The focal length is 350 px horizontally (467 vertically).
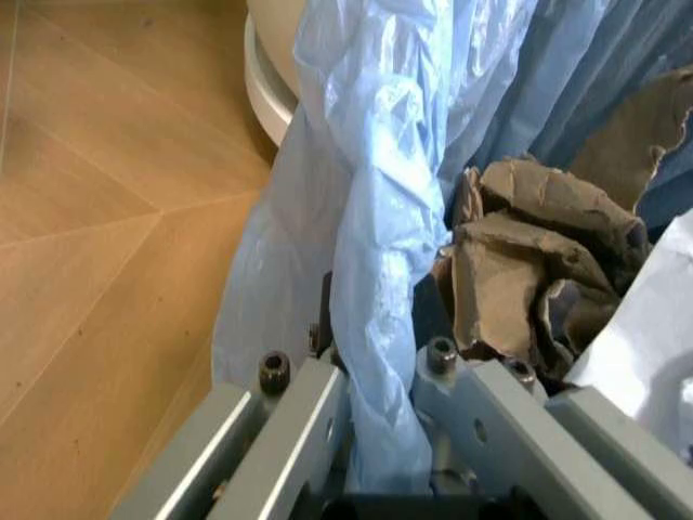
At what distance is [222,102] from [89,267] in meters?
0.293

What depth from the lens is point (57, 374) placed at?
15.82 inches

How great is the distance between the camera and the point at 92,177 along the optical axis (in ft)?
1.674

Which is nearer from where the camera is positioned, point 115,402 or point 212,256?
point 115,402

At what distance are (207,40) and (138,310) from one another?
42.6 centimetres

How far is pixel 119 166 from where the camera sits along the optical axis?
0.525 m

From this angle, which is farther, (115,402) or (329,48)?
(115,402)

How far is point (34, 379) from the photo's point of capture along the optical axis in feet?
1.295

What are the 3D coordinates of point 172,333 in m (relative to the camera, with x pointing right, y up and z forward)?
(-0.218, -0.068, 0.445)

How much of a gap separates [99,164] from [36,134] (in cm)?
10.0

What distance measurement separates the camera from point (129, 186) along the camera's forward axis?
515mm

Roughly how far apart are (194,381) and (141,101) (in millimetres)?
381

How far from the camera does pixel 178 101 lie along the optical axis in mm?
596

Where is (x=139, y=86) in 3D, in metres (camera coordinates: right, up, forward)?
(-0.349, 0.224, 0.593)

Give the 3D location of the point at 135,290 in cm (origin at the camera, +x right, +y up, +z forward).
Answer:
(-27.2, -2.9, 45.7)

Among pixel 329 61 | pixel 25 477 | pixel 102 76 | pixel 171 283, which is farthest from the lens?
pixel 102 76

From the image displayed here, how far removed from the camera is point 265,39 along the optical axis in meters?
0.428

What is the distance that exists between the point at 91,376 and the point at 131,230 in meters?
0.156

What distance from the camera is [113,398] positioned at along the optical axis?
40.2cm

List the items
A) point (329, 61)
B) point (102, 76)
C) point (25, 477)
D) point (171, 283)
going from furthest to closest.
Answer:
point (102, 76)
point (171, 283)
point (25, 477)
point (329, 61)

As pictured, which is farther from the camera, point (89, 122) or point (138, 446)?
point (89, 122)

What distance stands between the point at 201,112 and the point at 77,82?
0.657ft

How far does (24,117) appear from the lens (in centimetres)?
52.8
